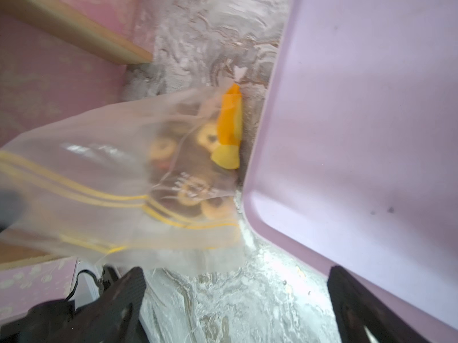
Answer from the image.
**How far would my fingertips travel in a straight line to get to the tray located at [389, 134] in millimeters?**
139 millimetres

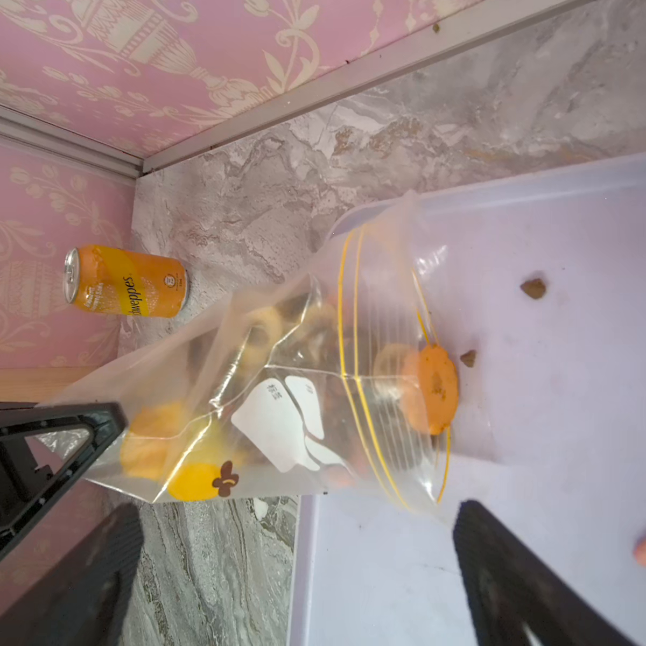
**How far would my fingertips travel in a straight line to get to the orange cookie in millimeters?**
108 millimetres

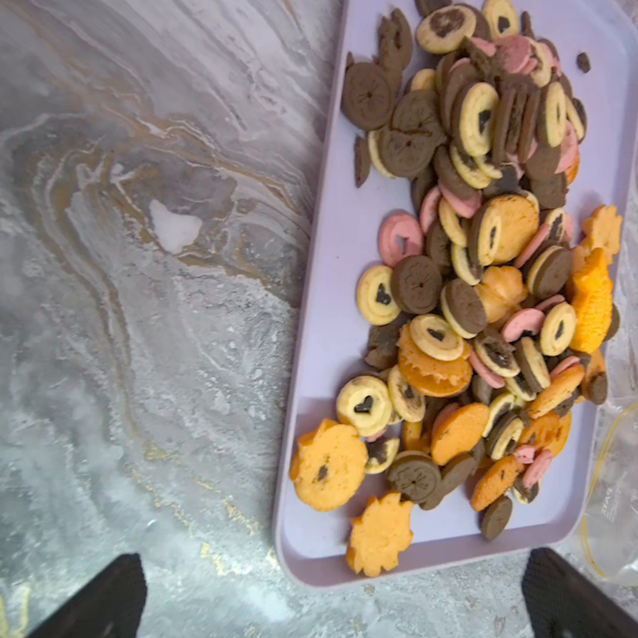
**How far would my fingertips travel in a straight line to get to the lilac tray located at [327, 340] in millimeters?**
123 millimetres

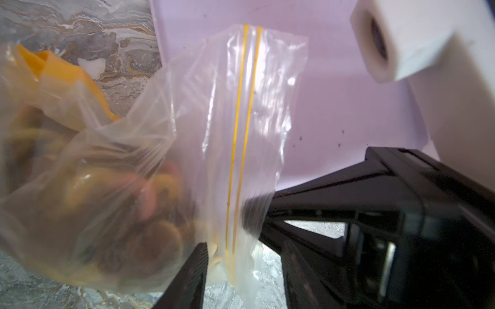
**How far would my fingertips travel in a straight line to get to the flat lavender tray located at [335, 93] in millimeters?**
174 millimetres

